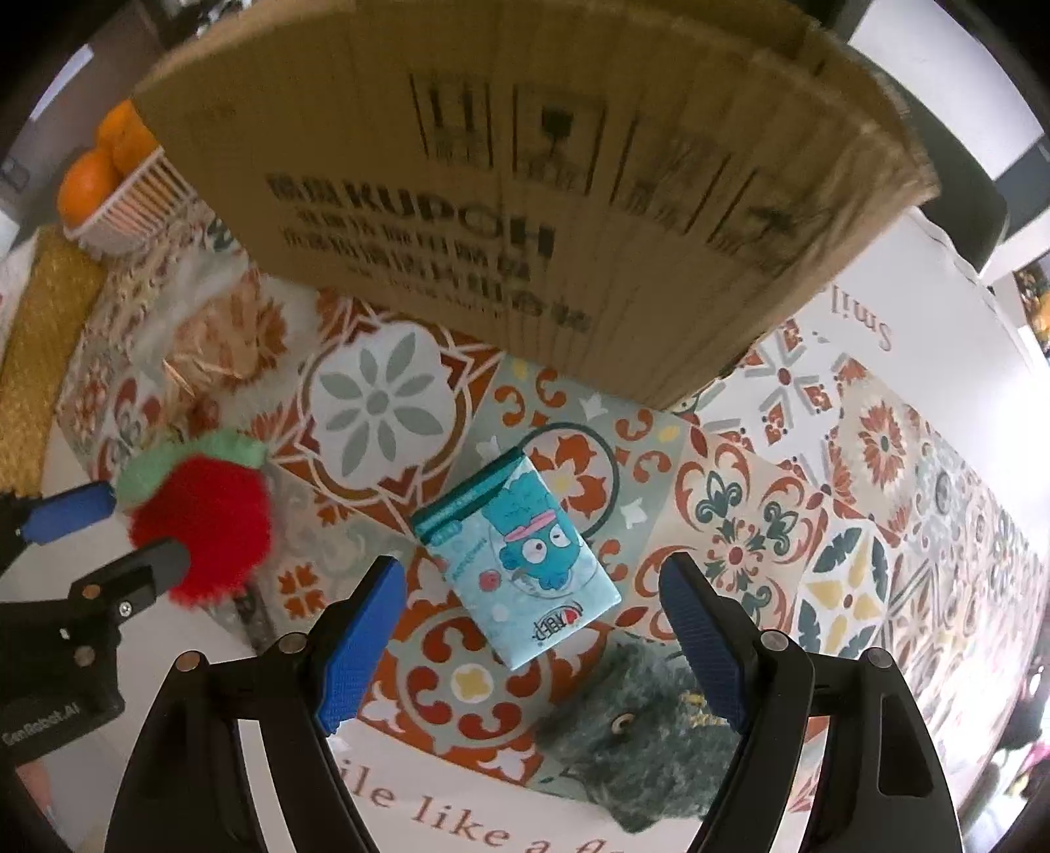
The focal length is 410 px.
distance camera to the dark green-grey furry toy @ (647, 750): 13 cm
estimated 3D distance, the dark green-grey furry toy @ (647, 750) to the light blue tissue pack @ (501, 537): 11 cm
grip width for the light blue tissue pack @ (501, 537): 5 cm
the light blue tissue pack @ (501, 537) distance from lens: 14 cm
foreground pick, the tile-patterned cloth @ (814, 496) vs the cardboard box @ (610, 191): the cardboard box
